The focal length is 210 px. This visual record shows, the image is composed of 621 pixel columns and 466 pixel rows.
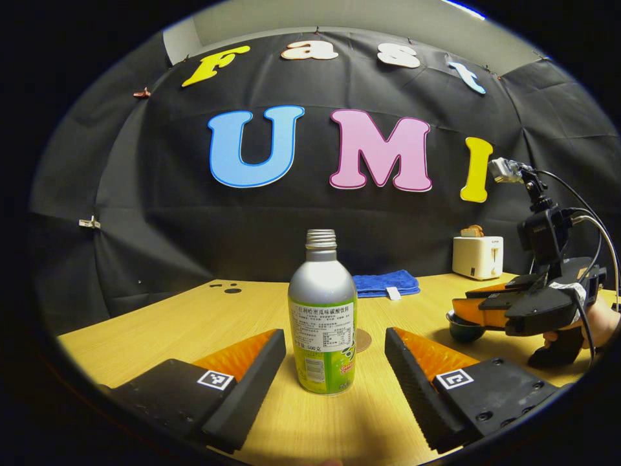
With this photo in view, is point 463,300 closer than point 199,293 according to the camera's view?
Yes

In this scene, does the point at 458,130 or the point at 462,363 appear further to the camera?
the point at 458,130

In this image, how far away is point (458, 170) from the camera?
57.7 centimetres

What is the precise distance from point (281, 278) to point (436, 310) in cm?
46.9

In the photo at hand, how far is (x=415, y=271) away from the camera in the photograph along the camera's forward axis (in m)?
0.632

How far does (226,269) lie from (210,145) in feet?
1.532

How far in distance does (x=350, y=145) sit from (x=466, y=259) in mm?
578

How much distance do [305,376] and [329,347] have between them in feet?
0.182

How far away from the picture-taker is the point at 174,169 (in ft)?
1.941

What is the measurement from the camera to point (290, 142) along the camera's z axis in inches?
22.71

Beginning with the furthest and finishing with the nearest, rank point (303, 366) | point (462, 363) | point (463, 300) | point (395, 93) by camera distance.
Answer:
point (395, 93) → point (463, 300) → point (303, 366) → point (462, 363)

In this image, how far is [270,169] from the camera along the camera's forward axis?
588 millimetres

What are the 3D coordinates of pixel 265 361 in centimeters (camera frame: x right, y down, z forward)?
(-2.9, 8.4, 9.8)

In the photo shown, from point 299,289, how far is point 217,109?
755 mm

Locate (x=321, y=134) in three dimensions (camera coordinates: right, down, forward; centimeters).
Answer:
(2.3, -33.8, 57.4)

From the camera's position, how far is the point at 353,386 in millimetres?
167

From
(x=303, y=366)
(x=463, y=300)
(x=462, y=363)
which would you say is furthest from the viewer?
(x=463, y=300)

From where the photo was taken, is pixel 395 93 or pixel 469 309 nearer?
pixel 469 309

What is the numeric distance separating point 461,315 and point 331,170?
53.0cm

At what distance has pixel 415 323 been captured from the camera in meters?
0.317

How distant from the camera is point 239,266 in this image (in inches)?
25.26

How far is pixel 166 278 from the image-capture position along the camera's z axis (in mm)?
611

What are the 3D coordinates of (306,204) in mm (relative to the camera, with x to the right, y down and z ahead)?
(-14, -93, 608)
